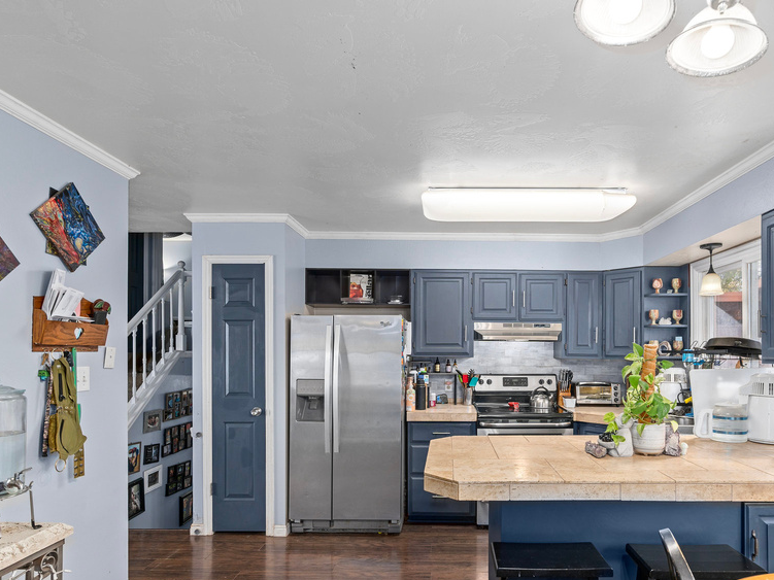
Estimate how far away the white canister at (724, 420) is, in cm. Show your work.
Edges: (695, 422), (748, 422)
Actual size ~ 28.6 cm
Apparent size = 748 - 695 = 53 px
Focal length ~ 500 px
Depth = focal length * actual size / apparent size = 500 * 28.6 / 53 = 269.8 cm
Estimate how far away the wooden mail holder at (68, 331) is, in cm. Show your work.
Edges: (32, 323), (108, 323)
Actual size ~ 35.7 cm
Apparent size = 108 - 32 = 76 px
Depth = focal length * actual size / apparent size = 500 * 35.7 / 76 = 234.9 cm
